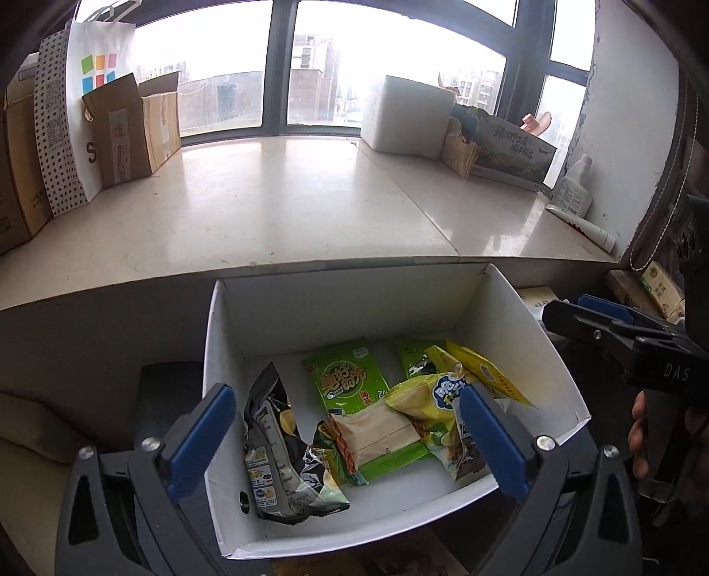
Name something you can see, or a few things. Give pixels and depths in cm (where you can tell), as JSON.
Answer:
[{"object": "printed carton", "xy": [510, 155], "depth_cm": 49.0}, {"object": "green seaweed pack", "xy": [346, 377], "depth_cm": 27.7}, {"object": "pale stone windowsill", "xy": [288, 200], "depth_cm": 30.5}, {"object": "beige-and-green pack", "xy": [377, 434], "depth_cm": 22.0}, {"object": "paper bag", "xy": [95, 89]}, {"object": "black chip bag", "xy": [275, 443], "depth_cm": 16.0}]

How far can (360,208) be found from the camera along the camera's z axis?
12.08 inches

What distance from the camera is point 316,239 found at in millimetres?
250

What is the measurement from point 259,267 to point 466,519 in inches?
12.33

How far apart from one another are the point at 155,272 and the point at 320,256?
0.495 ft

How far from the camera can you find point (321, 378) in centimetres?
27.3

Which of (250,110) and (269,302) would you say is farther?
(250,110)

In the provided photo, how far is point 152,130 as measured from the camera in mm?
325

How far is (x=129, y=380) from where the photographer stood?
26.8 cm

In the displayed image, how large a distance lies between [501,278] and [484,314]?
2.09 inches

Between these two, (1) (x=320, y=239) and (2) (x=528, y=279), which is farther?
(2) (x=528, y=279)

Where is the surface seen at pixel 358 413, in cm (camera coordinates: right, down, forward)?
(0.7, 9.6, 23.3)

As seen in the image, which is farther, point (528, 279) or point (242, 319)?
point (528, 279)

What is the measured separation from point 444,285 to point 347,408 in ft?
0.541

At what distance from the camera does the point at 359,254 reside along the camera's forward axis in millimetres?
243

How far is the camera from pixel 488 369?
0.216 meters

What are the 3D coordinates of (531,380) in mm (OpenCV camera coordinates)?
(185, 75, 226)

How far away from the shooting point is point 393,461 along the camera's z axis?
0.735ft
